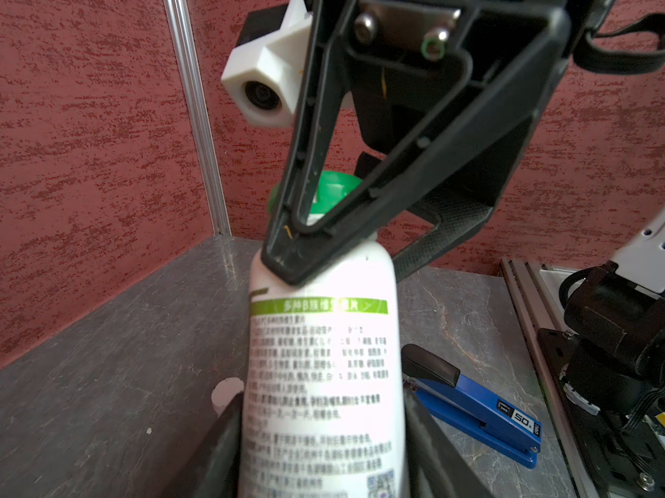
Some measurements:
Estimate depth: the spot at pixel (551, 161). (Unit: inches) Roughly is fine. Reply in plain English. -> The spot at pixel (551, 161) is at a depth of 21 in.
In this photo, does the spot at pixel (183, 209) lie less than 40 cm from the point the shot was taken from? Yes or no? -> No
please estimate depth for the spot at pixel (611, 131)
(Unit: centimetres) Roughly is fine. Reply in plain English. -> The spot at pixel (611, 131) has a depth from the camera of 48 cm.
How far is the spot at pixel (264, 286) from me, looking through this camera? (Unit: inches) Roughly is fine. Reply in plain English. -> From the viewpoint of this photo, the spot at pixel (264, 286) is 3 in away.
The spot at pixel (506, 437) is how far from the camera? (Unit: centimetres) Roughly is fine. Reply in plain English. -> The camera sees the spot at pixel (506, 437) at a depth of 29 cm.
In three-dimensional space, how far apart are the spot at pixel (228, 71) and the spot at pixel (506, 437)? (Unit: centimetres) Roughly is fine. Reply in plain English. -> A straight line from the spot at pixel (228, 71) to the spot at pixel (506, 437) would be 38 cm long.
